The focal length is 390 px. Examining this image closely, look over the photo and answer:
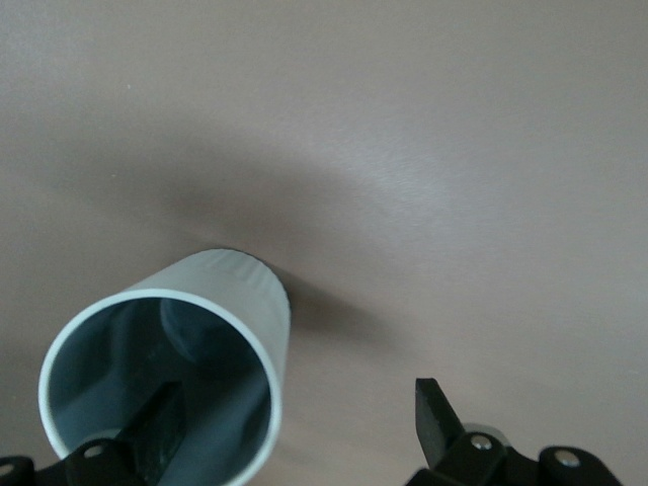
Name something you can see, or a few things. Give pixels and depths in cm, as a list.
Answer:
- cup (172, 365): 20.2 cm

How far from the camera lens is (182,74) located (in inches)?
7.82

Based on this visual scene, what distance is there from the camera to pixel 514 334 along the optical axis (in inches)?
8.79

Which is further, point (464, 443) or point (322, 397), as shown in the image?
point (322, 397)

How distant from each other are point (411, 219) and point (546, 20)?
0.120 metres

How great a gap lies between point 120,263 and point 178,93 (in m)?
0.097

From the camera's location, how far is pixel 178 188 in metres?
0.208

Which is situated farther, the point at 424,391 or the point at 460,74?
the point at 460,74

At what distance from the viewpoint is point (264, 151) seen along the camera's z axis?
20.5 cm

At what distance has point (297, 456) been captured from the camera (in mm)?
235

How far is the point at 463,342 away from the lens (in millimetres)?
224

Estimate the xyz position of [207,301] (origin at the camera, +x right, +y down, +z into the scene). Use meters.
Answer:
(-0.040, 0.019, 0.133)

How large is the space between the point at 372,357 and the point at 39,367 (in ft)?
0.628

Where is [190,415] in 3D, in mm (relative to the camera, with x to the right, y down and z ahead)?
(-63, 79, 180)

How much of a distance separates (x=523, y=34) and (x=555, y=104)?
0.039 m

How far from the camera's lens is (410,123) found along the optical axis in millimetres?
203

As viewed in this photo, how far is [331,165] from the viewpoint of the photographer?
0.678 feet

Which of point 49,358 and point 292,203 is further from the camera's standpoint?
point 292,203
